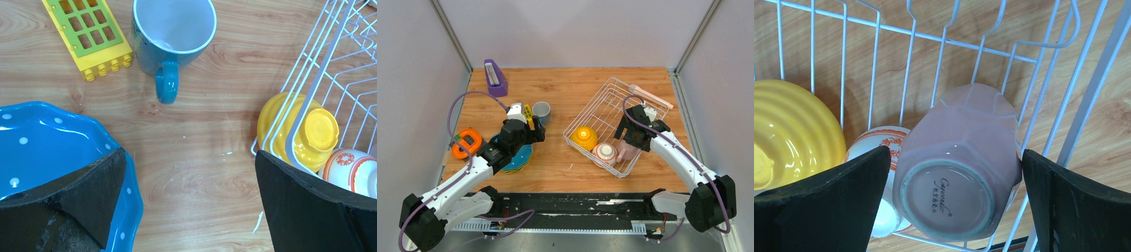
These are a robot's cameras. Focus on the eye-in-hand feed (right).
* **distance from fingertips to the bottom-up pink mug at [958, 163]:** 4.3 centimeters
